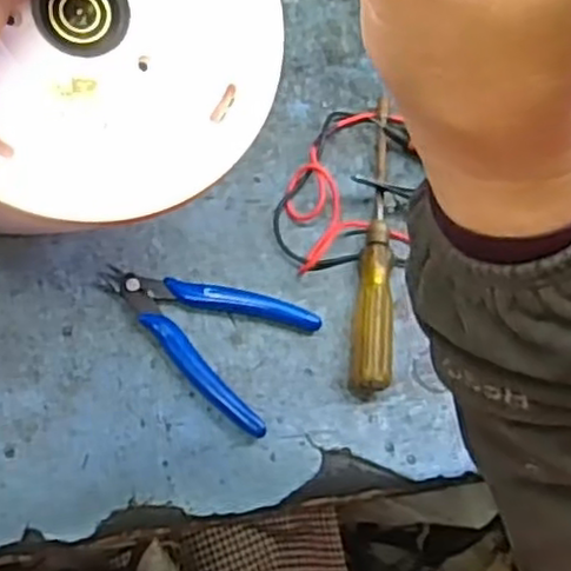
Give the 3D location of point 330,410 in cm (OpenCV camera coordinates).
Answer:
(2.2, 6.7, 47.0)

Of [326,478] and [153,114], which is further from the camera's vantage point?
[326,478]

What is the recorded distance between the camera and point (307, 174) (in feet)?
1.745

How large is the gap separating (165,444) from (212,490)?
0.033 metres

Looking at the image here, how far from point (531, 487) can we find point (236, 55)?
0.192m

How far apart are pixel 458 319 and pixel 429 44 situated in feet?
0.351

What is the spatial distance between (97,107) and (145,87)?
0.072ft

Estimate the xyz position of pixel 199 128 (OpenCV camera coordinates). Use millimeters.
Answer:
(-32, -58, 290)

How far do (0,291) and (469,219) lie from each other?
30.1cm

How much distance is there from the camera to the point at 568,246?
0.250 m

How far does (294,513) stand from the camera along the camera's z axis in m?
0.746

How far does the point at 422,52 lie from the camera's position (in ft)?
0.688

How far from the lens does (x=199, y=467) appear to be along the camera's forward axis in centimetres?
43.6

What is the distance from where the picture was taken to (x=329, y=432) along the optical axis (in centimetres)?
46.4

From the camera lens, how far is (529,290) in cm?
26.0

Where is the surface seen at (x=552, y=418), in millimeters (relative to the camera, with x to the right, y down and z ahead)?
(86, 41, 292)

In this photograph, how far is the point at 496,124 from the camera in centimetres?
22.1

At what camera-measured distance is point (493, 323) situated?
0.275 m

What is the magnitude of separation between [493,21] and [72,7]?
157mm
